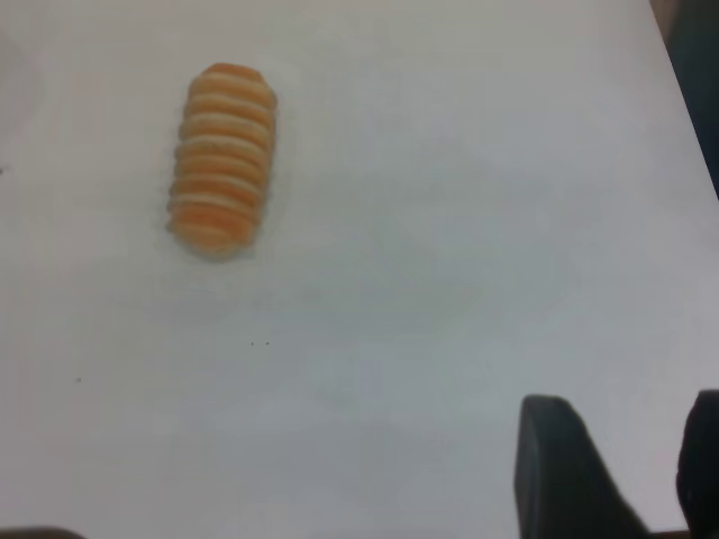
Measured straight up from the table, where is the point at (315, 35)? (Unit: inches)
~0.0 in
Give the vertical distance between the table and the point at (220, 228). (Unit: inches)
~1.4 in
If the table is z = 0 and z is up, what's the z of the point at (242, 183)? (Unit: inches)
~1.5 in
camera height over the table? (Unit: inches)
~16.4 in
